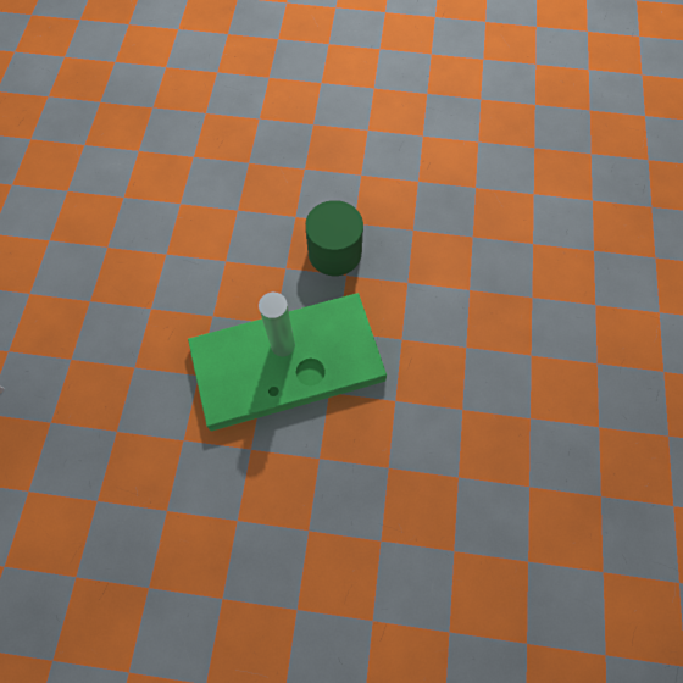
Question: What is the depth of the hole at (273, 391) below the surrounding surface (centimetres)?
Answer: 0.4

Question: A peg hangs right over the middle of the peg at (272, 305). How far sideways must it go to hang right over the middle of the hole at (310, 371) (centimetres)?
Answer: 2.6

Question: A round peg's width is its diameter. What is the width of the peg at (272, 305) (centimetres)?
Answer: 1.6

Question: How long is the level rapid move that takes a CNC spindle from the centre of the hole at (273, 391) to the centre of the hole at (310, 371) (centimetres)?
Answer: 2.6

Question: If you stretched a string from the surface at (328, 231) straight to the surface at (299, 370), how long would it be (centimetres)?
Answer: 9.3

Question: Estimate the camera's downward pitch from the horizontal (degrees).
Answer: 68

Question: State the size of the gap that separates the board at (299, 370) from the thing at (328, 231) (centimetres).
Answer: 2.2

